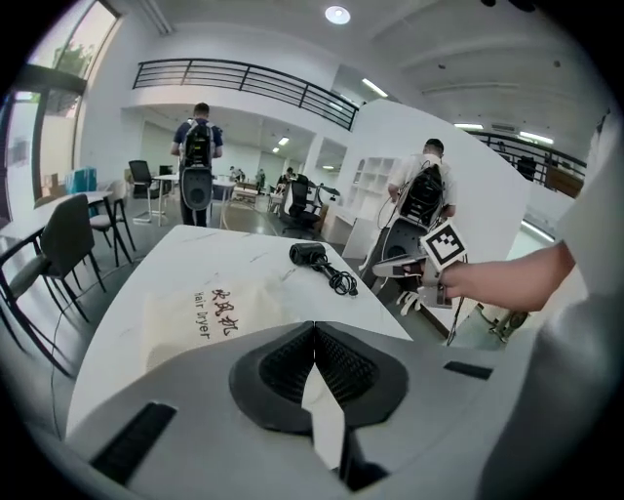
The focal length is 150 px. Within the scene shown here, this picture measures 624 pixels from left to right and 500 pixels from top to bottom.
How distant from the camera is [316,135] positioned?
329.0 cm

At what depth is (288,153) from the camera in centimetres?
499.6

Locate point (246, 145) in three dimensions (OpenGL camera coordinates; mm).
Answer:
(-2598, 3971, -4773)

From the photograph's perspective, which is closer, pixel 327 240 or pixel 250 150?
pixel 327 240

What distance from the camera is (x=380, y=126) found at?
8.245 ft

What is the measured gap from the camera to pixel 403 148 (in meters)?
2.100

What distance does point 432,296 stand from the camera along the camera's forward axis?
0.235 m

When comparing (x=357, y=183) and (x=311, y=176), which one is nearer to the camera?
(x=357, y=183)

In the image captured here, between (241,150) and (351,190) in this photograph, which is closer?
(351,190)

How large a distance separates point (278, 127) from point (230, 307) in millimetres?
4905

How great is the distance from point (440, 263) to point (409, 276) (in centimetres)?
7.3

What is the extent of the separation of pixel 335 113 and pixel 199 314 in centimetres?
493.7

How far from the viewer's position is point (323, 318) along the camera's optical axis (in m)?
0.330

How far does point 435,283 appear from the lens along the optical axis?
218 mm

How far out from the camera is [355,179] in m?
2.902

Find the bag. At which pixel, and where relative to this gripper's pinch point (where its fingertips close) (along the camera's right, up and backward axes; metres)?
(205, 314), offset (-0.162, -0.042, -0.062)

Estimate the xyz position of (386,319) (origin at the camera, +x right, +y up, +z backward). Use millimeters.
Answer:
(216, -211, -385)

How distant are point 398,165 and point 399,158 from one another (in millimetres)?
313
